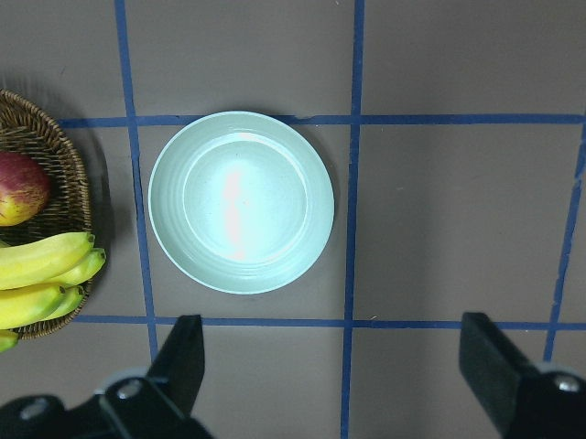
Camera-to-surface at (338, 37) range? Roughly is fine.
43 cm
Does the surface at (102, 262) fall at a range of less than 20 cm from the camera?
no
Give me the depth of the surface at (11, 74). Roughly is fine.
45 cm
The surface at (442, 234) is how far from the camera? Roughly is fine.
48 cm
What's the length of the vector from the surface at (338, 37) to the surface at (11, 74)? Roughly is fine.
35 cm
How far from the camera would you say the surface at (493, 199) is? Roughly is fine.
46 cm
